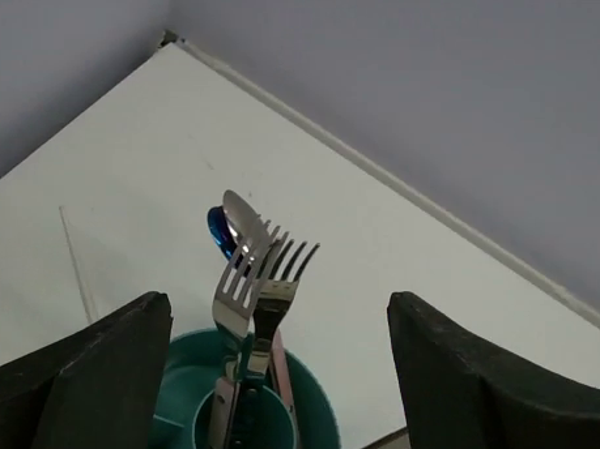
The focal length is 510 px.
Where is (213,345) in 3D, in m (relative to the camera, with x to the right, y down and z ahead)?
(-0.057, 0.080, 0.333)

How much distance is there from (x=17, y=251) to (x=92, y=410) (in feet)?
1.174

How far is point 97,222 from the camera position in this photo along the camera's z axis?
443 millimetres

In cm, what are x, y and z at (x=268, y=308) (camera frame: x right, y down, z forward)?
(-1.6, 4.4, 26.7)

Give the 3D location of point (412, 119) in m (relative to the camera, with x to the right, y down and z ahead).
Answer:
(0.135, -0.126, 0.619)

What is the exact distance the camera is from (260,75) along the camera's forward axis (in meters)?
0.654

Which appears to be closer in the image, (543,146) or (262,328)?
(262,328)

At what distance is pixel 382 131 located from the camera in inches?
25.42

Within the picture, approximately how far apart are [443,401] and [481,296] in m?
0.538

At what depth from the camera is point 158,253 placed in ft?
1.479

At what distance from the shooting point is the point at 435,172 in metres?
0.656

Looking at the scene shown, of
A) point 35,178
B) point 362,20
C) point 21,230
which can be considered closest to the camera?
point 21,230

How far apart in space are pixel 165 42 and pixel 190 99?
0.461 feet

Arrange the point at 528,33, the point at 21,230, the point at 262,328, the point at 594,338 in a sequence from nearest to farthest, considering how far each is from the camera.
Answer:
the point at 262,328
the point at 21,230
the point at 528,33
the point at 594,338

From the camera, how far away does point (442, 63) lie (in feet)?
1.834

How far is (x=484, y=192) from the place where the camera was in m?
0.648

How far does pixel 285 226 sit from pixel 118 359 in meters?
0.425

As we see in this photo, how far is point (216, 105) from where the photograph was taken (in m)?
0.590

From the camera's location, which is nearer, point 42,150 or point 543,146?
point 42,150

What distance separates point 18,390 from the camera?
7.4 centimetres

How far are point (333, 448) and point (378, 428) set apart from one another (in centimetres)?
13.5

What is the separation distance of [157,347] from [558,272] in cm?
67.1

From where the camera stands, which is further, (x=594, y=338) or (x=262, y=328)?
(x=594, y=338)
